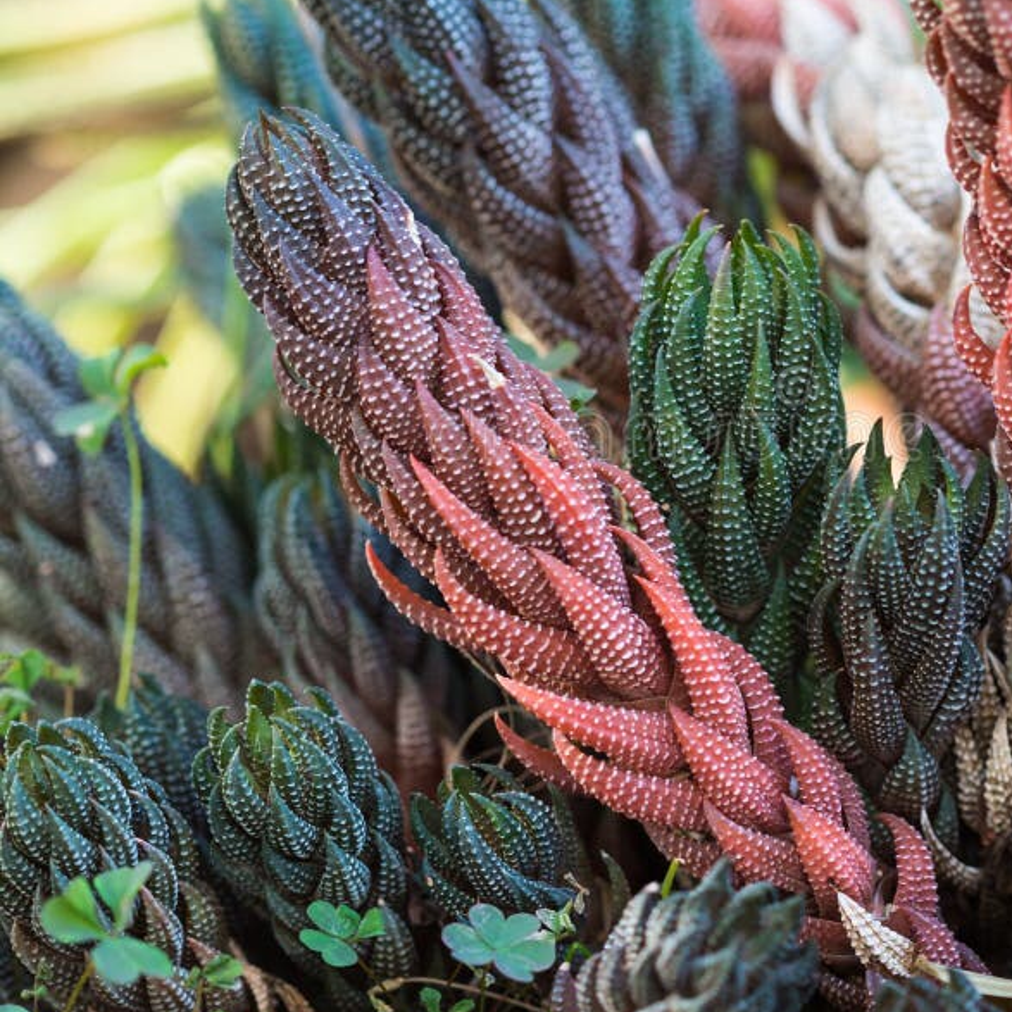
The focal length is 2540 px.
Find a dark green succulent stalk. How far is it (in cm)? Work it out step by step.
Position in the image: (738, 430)
Opposite edges: (738, 230), (787, 702)
Span in the image = √((787 - 738)² + (702 - 230)²) = 475 px
True span ≈ 6.8 cm
Distance from the camera = focal length × true span / span in the image = 2540 × 6.8 / 475 = 36.4 cm
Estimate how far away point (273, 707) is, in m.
0.356
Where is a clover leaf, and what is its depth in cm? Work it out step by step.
Position in the image: (500, 942)
Opposite edges: (442, 931), (554, 954)
Span in the image = √((554 - 442)² + (954 - 931)²) = 114 px
True span ≈ 1.6 cm
Distance from the camera = focal length × true span / span in the image = 2540 × 1.6 / 114 = 35.6 cm
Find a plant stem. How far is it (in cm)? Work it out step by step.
Position in the image: (133, 559)
Opposite edges: (126, 404), (126, 707)
Span in the image = 707 - 404 = 303 px
True span ≈ 5.0 cm
Distance from the camera = focal length × true span / span in the image = 2540 × 5.0 / 303 = 41.9 cm
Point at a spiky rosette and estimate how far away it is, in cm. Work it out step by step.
Position in the image: (537, 537)
Opposite edges: (240, 164), (937, 950)
Span in the image = √((937 - 240)² + (950 - 164)²) = 1051 px
True span ≈ 14.1 cm
Distance from the camera = focal length × true span / span in the image = 2540 × 14.1 / 1051 = 34.1 cm
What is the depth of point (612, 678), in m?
0.346
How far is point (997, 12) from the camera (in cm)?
33.3
